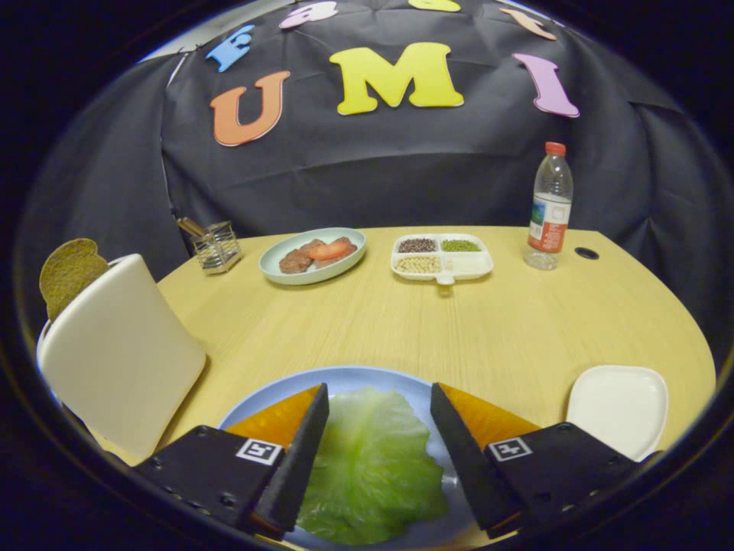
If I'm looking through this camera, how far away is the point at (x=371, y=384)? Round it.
18cm

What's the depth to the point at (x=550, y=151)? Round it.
24cm

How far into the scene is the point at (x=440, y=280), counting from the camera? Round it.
33cm

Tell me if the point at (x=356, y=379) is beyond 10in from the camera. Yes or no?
no

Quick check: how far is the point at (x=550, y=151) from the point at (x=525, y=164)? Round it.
37cm

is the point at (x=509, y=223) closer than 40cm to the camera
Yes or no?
no

